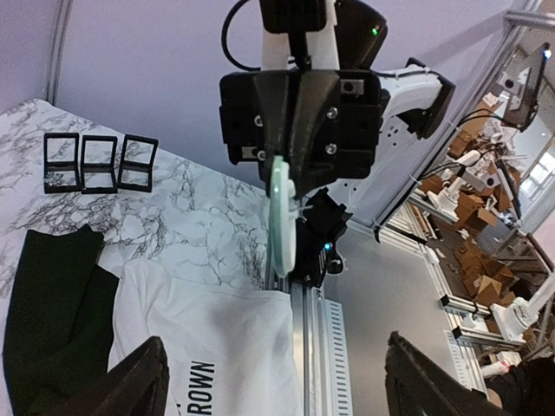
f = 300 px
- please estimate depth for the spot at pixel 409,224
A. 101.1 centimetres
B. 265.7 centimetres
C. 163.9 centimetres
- A
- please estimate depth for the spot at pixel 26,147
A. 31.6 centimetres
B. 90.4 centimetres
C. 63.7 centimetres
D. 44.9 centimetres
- D
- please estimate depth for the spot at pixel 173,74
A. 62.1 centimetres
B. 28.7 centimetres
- A
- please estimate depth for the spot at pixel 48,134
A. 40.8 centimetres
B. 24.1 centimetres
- A
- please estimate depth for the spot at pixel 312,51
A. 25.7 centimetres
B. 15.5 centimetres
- B
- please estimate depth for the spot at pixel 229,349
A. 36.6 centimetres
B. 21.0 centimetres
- A
